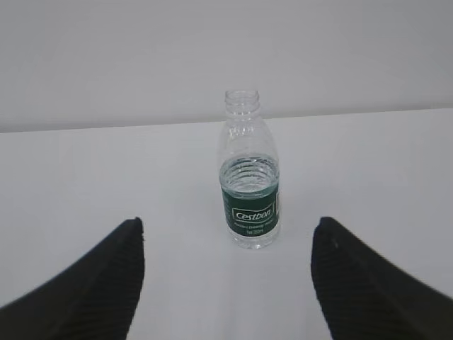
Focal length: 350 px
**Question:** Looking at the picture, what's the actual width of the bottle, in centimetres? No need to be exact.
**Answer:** 6 cm

